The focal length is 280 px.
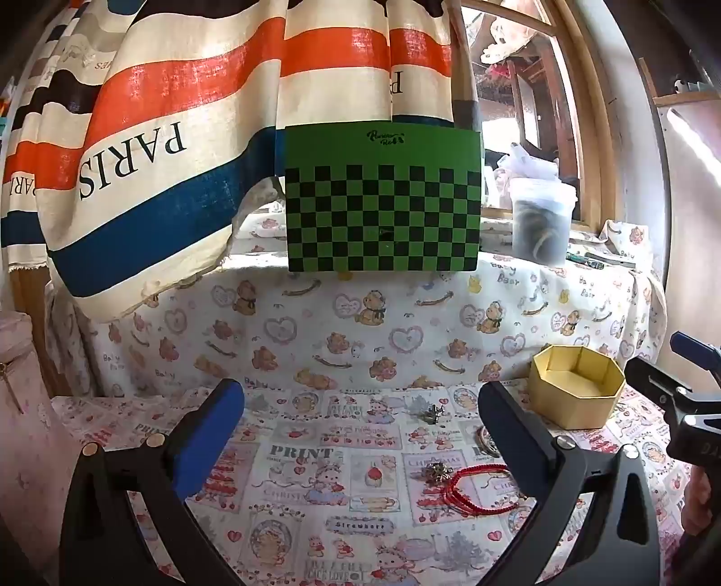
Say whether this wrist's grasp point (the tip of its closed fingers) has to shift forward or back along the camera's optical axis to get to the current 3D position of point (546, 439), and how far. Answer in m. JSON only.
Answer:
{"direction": "back", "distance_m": 0.071}

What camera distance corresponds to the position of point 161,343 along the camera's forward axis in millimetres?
278

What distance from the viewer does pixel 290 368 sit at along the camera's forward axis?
0.294 m

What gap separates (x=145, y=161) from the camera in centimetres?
17.7

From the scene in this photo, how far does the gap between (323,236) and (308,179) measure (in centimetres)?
5.1

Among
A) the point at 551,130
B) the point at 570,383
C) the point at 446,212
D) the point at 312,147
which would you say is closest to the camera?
the point at 312,147

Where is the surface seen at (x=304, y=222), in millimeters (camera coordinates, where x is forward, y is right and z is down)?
(227, -46, -67)

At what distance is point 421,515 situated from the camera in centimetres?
14.5

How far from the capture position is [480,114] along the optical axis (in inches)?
9.12

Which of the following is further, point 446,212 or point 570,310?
point 570,310

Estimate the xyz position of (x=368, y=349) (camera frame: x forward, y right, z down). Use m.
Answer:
(0.289, 0.010, 0.051)

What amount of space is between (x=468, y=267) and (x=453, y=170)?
3.56 inches

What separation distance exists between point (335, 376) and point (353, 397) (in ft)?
0.107

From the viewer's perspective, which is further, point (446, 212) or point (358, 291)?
point (358, 291)

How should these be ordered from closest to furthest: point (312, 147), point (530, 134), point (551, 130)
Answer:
point (312, 147) → point (551, 130) → point (530, 134)

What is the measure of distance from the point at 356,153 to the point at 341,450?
248 millimetres

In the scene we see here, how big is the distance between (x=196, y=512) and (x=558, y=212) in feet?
1.504

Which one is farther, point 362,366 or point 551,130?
point 551,130

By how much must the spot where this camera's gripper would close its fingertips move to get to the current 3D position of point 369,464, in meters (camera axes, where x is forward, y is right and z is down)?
(0.064, 0.009, 0.096)

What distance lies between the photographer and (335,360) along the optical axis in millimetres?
291

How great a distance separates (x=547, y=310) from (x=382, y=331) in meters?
0.206

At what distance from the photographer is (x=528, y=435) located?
6.4 centimetres

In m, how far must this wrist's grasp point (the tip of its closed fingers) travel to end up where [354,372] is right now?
0.171

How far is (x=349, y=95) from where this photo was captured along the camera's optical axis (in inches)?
10.89

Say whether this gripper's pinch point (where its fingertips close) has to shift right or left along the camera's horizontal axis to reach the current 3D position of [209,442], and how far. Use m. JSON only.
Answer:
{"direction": "left", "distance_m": 0.049}

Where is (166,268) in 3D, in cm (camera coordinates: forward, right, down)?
(23.5, -19.8, -3.3)

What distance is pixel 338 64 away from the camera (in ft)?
0.816
